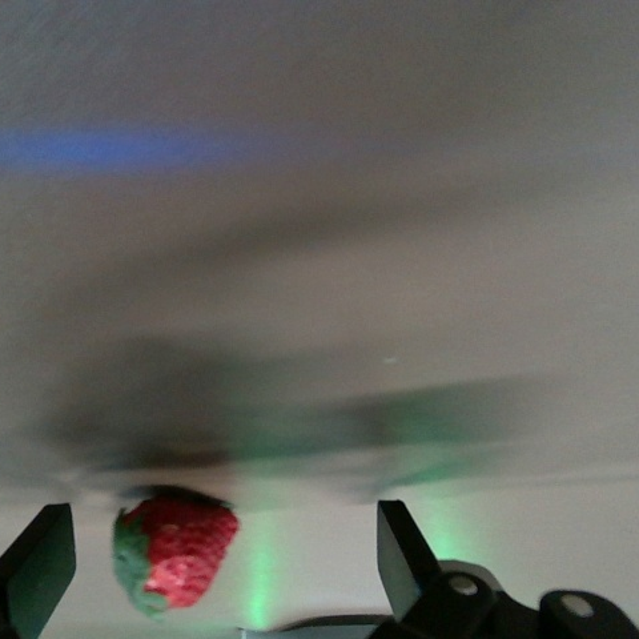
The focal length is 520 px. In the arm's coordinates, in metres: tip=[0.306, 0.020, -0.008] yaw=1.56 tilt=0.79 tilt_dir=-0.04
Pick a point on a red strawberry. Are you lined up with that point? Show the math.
Red strawberry: pixel (172, 539)
Spot straight below the gripper: (226, 509)
Offset right in the image ≈ -0.013 m
Offset up in the image ≈ 0.019 m (as if seen from straight overhead; perspective puts the point's pixel below the landing spot)
Image right, in the arm's axes = (cos(yaw), sin(yaw)) = (cos(1.56), sin(1.56)) = (0.011, 1.000)
Image up, in the arm's axes = (-sin(yaw), cos(yaw)) = (-1.000, 0.011)
Move = offset right × image right + offset up × image up = -0.013 × (0.011, 1.000) + 0.019 × (-1.000, 0.011) = (-0.019, -0.013) m
Target = tip + move = (0.306, 0.020) + (-0.019, -0.013) = (0.287, 0.007) m
Distance to move = √((-0.019)² + (-0.013)²) = 0.023 m
Lined up (within 0.02 m)? 0.023 ≥ 0.02, so no
